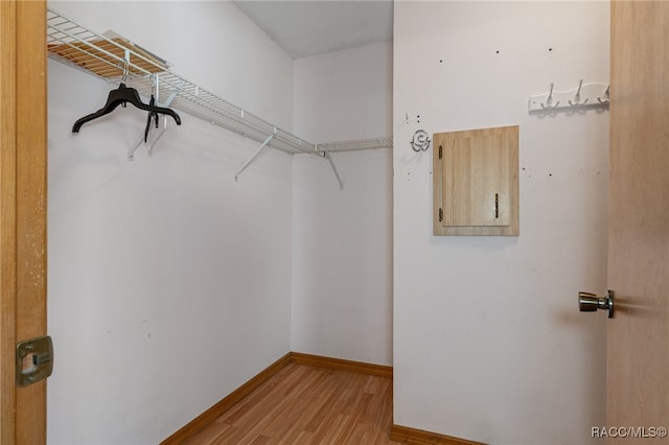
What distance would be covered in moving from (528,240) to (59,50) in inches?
81.3

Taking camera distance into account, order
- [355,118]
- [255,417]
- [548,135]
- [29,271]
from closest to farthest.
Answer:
[29,271] < [548,135] < [255,417] < [355,118]

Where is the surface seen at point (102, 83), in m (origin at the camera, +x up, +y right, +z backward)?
(0.58, -0.96, -1.34)

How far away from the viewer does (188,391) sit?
5.87ft

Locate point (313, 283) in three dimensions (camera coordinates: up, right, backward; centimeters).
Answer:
(-53, -19, -279)

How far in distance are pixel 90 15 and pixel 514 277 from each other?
217cm

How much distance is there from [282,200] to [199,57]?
120 centimetres

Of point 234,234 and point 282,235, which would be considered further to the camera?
point 282,235

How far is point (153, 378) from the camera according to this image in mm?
1587

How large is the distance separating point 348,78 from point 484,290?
1983 mm

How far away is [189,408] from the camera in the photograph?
1.79m

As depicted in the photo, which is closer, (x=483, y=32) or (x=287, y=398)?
(x=483, y=32)

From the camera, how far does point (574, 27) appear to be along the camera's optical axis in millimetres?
1488

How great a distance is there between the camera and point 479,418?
1.63 meters

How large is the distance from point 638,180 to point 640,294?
0.82ft

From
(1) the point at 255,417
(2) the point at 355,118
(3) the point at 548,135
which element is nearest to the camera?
(3) the point at 548,135

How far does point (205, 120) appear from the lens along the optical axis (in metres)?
1.88

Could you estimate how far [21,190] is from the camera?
0.53m

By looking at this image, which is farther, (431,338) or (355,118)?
(355,118)

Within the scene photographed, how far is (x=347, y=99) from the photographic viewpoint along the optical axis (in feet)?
8.85

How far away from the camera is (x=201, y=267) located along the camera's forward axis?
6.12 feet

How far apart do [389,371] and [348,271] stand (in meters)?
0.84

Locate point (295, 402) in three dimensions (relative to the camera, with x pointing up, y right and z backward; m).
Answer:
(-1.21, -0.26, -2.16)
